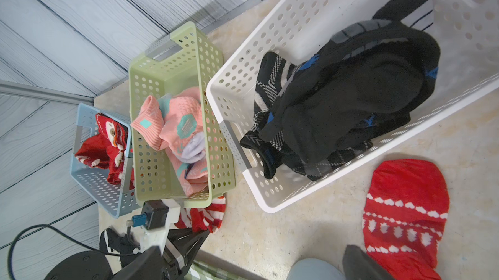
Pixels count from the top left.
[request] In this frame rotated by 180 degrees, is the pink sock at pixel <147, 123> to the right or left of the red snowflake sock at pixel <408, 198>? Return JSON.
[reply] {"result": "right"}
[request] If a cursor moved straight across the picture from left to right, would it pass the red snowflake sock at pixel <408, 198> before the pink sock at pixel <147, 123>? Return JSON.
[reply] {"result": "no"}
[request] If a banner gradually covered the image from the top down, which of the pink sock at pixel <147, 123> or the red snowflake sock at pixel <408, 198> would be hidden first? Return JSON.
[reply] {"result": "the pink sock"}
